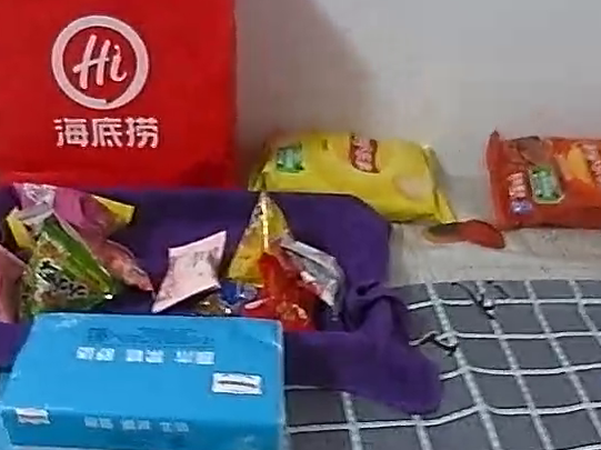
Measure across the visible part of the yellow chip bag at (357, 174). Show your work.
Real size ≈ 16.8 cm
Endpoints: (263, 162), (439, 186)
Size in pixels = √((439 - 263)² + (186 - 162)²) = 178 px
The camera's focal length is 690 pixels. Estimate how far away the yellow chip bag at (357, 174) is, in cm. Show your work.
Depth = focal length × real size / size in pixels = 690 × 16.8 / 178 = 65.1 cm
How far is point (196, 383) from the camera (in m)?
0.36
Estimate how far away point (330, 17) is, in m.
0.63
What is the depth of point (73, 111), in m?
0.57
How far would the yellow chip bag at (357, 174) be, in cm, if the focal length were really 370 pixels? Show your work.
Depth = focal length × real size / size in pixels = 370 × 16.8 / 178 = 34.9 cm
